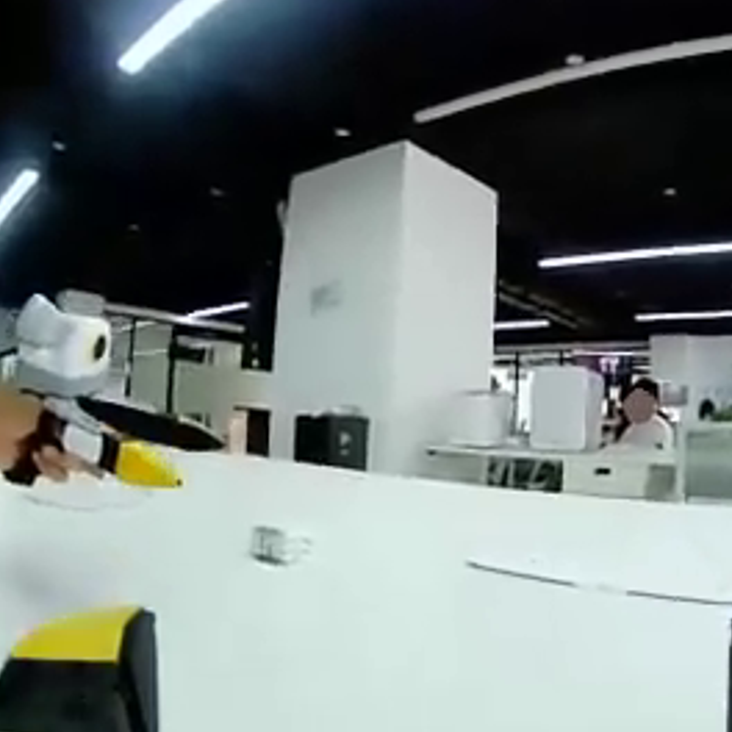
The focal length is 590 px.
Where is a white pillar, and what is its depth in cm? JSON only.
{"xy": [389, 259], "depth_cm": 334.1}
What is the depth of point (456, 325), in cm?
367.2
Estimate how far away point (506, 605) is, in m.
0.446
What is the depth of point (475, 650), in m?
0.352
